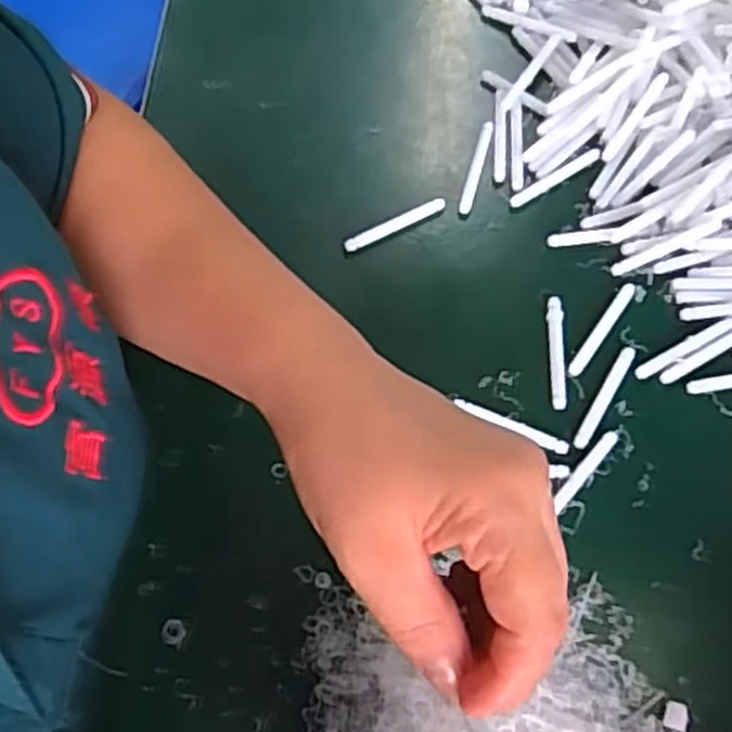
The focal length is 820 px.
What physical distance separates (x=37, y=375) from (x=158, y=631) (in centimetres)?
17.0

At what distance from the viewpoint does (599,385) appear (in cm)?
41.7

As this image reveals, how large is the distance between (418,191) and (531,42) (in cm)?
11.9

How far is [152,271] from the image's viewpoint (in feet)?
1.03

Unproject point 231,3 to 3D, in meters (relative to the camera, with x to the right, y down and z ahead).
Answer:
(-0.081, -0.217, 0.499)

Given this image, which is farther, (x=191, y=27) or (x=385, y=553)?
(x=191, y=27)

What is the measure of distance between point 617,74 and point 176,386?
0.971 ft

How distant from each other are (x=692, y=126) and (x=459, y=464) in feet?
0.99

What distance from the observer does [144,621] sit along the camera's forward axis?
14.72 inches

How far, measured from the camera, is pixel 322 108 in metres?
0.47

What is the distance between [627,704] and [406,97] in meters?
0.34

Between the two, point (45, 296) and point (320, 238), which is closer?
point (45, 296)

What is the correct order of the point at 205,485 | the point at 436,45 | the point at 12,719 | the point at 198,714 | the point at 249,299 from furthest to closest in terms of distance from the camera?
the point at 436,45
the point at 205,485
the point at 198,714
the point at 249,299
the point at 12,719

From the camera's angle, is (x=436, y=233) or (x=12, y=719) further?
(x=436, y=233)

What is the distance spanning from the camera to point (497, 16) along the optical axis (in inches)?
19.56

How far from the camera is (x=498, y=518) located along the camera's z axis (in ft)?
0.80

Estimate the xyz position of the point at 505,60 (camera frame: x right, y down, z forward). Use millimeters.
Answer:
(81, -178, 487)

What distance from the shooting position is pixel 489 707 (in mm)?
251

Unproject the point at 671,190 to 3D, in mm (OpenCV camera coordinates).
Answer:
(163, -94, 447)

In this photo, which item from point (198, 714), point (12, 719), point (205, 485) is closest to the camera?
point (12, 719)

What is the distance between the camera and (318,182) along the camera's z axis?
1.508ft

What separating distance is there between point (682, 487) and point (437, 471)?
200 mm

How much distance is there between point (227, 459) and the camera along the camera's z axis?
1.323ft
